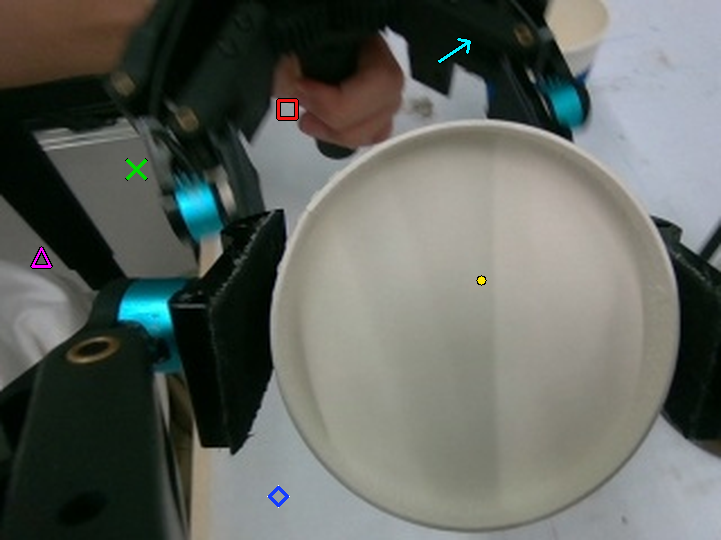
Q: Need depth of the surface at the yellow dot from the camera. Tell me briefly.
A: It's about 0.077 metres away.
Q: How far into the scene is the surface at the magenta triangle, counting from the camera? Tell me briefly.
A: It's roughly 1.214 metres from the lens.
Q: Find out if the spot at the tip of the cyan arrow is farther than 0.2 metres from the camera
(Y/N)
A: N
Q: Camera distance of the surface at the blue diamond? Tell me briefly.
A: Around 0.254 metres.
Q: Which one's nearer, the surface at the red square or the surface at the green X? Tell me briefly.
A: The surface at the red square sits closer.
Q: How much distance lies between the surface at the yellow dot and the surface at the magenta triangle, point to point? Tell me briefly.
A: Straight line: 1.369 metres.
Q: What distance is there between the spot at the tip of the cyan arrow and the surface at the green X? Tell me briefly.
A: Around 1.458 metres, point to point.
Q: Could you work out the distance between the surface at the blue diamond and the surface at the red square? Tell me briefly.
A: Looks like 0.307 metres.
